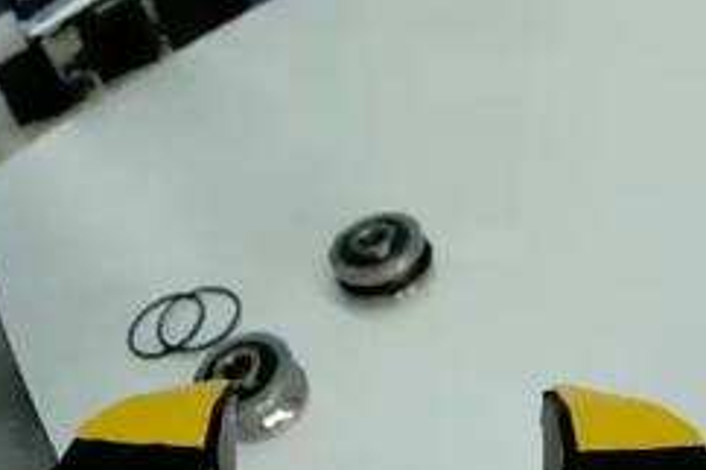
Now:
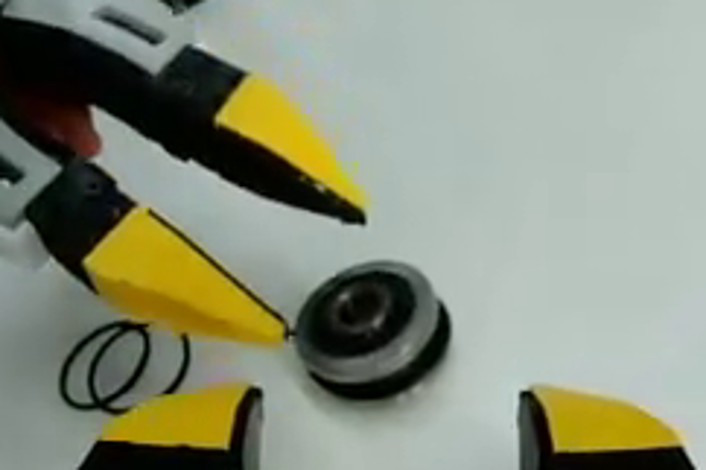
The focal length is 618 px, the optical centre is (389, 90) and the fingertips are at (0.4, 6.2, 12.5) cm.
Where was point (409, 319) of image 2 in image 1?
[409, 240]
